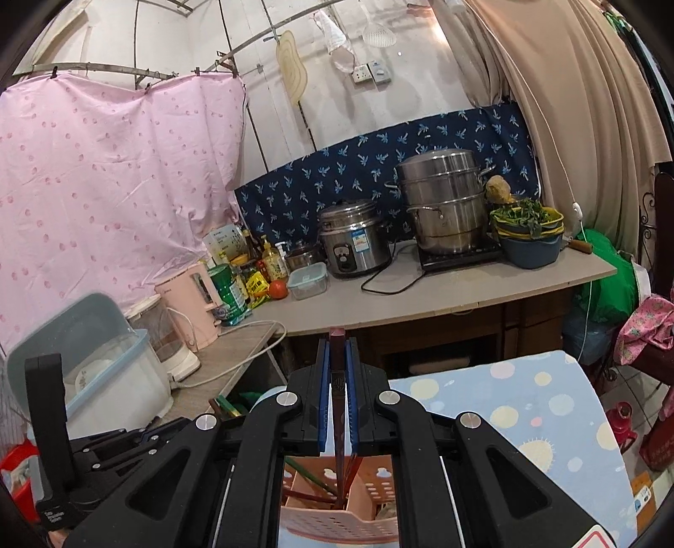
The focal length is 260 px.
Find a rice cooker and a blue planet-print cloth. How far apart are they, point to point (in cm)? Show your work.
Rice cooker: at (352, 232), depth ≈ 89.6 cm
Blue planet-print cloth: at (539, 400), depth ≈ 29.3 cm
Difference in the image plane ≈ 45.4 cm
Depth difference = 89.6 - 29.3 = 60.3 cm
Straight-line distance = √(difference in the image plane² + depth difference²) = √(45.4² + 60.3²) = 75.5 cm
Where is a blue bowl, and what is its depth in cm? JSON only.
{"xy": [525, 253], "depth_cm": 59.9}
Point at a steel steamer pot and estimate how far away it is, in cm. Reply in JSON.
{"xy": [441, 183], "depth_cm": 68.5}
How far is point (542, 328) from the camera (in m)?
0.67
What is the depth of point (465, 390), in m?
0.39
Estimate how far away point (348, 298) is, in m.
0.83
